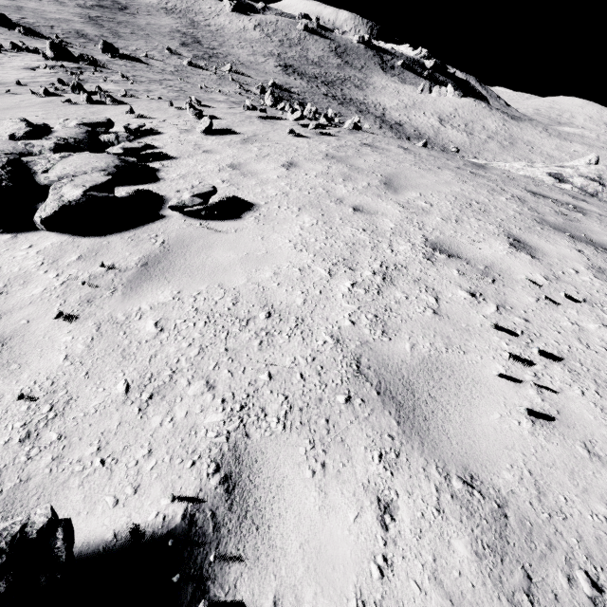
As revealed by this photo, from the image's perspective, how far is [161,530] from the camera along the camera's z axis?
1.37 m

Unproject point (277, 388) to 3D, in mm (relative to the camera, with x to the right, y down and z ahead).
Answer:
(-170, 553, 1978)

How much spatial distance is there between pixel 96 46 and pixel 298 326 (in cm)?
5260

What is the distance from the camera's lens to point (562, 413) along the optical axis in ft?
6.20

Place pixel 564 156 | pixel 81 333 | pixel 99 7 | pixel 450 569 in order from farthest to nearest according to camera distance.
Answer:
1. pixel 99 7
2. pixel 564 156
3. pixel 81 333
4. pixel 450 569

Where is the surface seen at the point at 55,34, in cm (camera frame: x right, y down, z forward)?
(-2758, -2990, 3375)

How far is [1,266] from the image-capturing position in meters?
3.03

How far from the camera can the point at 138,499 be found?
1465mm

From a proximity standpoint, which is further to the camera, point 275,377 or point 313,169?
point 313,169

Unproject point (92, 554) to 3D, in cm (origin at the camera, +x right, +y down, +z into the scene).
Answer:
(-90, 107, 130)

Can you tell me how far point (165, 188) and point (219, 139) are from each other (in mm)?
3509

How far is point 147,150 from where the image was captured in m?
6.68

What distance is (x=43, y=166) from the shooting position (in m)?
4.79

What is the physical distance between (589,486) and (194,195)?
434 cm

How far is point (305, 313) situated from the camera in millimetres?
2566

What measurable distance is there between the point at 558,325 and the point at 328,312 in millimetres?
1909

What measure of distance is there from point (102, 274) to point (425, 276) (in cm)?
316

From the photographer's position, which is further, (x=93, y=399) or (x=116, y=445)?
(x=93, y=399)

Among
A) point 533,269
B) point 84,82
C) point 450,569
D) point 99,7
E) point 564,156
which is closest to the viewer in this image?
point 450,569

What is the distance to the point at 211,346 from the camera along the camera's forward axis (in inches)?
88.4

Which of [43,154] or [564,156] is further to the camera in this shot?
[564,156]

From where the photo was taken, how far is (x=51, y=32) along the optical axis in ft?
120

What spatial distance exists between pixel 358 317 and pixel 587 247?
11.6 feet
